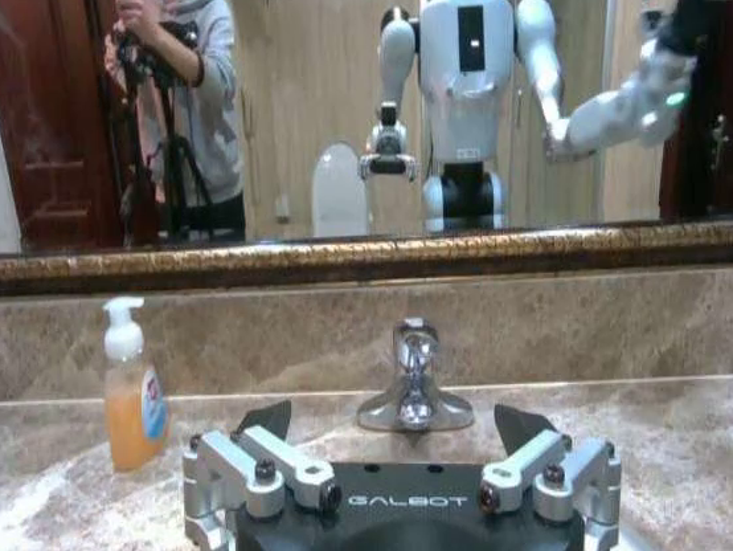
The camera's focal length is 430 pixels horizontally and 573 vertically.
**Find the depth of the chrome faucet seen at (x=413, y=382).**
19.4 in

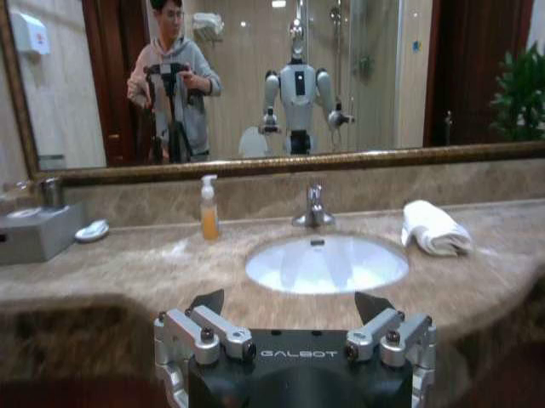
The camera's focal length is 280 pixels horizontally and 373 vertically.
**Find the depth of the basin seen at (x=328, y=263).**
31.5 in

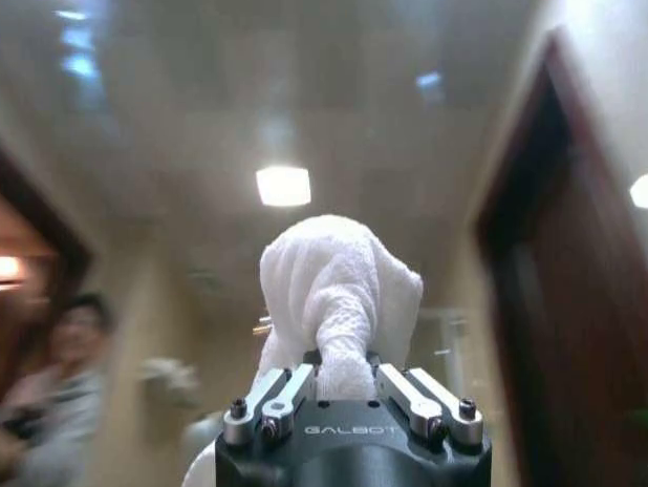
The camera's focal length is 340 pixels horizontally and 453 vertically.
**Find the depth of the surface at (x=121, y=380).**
68.8 in

